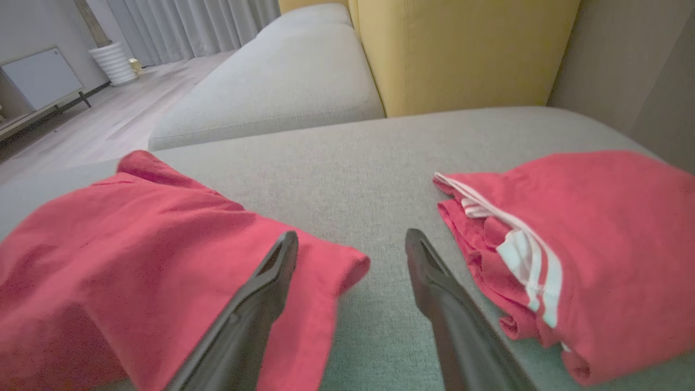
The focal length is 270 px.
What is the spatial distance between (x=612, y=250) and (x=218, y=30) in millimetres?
4136

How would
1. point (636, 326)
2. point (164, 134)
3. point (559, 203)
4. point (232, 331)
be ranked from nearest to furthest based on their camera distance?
point (232, 331) → point (636, 326) → point (559, 203) → point (164, 134)

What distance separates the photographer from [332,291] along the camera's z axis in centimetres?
15.1

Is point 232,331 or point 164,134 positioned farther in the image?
point 164,134

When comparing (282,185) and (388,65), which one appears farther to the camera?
(388,65)

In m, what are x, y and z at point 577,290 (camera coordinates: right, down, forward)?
(0.119, 0.038, 0.135)

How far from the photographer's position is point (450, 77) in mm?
470

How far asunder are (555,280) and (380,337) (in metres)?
0.104

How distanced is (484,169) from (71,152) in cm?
222.5

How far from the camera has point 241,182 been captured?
0.303 meters

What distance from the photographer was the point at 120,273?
5.76 inches

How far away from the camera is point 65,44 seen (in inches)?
92.48

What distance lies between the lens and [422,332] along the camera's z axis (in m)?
0.169

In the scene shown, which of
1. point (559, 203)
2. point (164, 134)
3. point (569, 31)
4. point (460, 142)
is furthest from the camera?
point (164, 134)

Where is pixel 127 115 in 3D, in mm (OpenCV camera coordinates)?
(-1615, -748, 1900)

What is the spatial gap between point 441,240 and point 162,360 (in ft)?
0.661

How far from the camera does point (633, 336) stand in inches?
4.89

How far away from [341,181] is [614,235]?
21.8cm

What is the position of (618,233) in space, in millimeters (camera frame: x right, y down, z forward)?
(172, 10, 163)

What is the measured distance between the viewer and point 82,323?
0.457ft

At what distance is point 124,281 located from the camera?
147mm

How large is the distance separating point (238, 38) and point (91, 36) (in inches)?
57.70

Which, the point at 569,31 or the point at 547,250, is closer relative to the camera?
the point at 547,250
